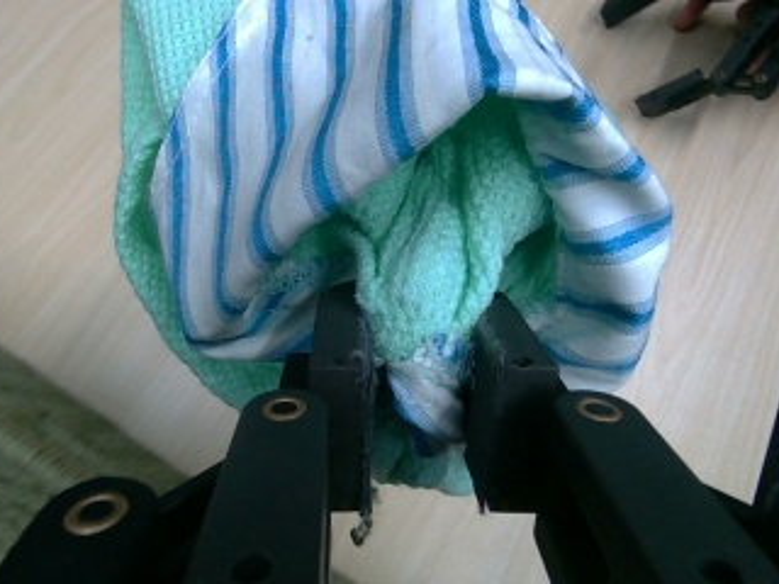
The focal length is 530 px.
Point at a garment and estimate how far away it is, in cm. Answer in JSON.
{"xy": [390, 152], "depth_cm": 7.5}
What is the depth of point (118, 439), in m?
0.26
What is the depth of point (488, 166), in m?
0.09
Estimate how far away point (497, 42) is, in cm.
7.1
